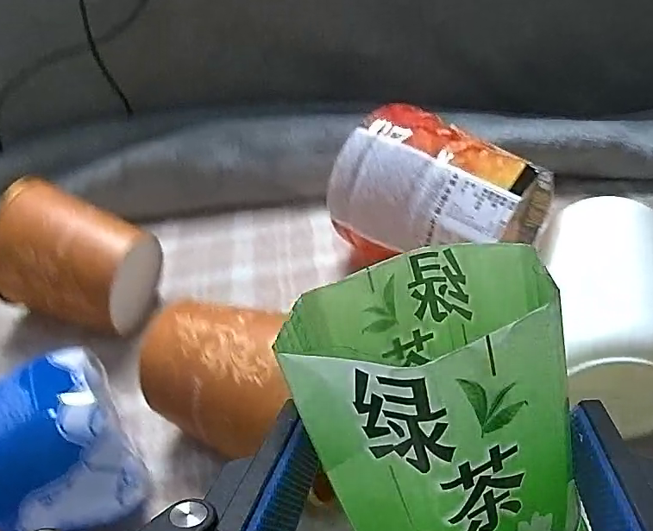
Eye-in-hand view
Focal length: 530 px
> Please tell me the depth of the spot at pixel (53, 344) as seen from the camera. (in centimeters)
26.4 cm
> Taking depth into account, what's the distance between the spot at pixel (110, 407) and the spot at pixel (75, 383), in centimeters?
1.5 cm
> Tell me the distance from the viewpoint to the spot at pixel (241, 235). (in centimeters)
33.0 cm
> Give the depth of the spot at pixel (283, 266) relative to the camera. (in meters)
0.308 m
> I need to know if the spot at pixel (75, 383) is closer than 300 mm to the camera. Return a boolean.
true
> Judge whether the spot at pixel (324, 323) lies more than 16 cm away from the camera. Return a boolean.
false
